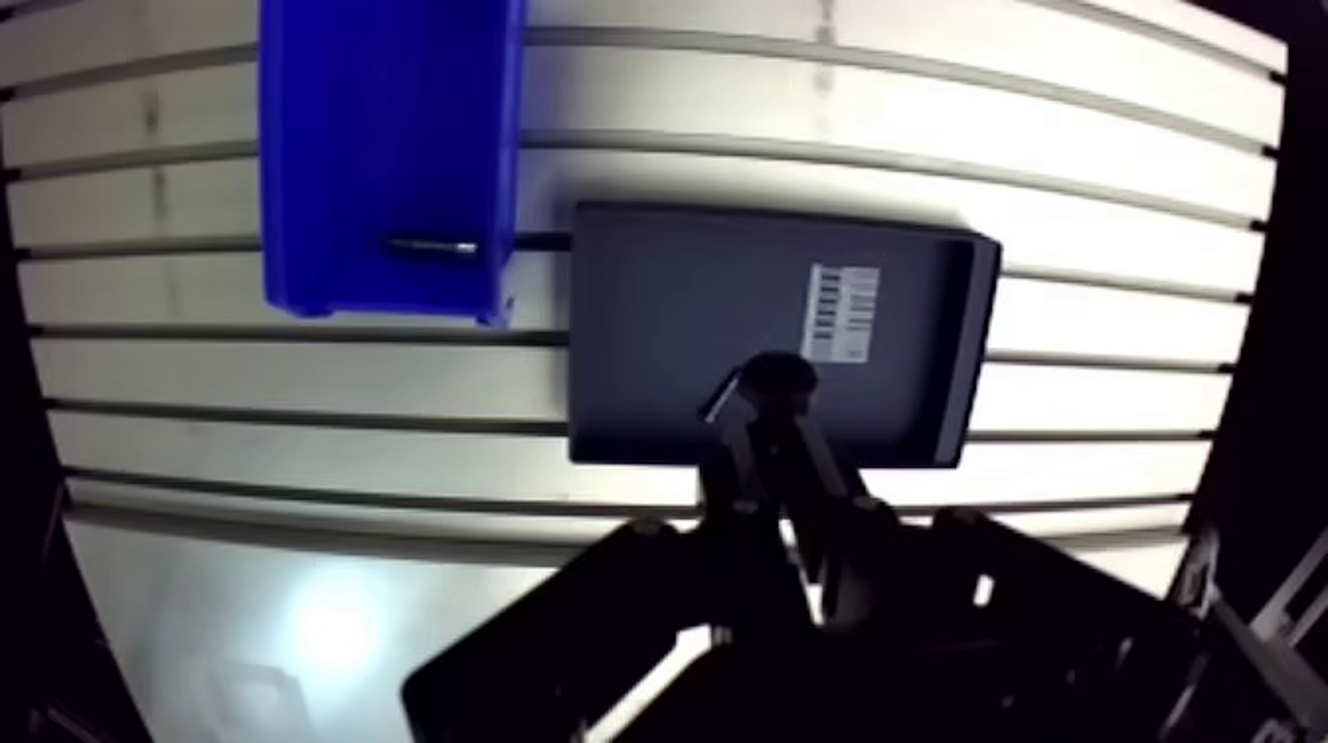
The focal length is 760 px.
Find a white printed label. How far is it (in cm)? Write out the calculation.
Pixel: (840, 289)
Edges: (834, 362), (846, 266)
Size in pixels = sqrt((846 - 834)^2 + (362 - 266)^2) = 97 px
Actual size ≈ 5.0 cm
Depth = focal length * actual size / size in pixels = 760 * 5.0 / 97 = 39.2 cm
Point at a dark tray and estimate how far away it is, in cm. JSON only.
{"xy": [698, 279], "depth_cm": 36.7}
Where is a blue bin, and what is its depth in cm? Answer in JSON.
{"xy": [390, 76], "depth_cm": 32.6}
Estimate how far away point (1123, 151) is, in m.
0.350
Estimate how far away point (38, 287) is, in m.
0.354
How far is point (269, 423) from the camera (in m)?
0.395
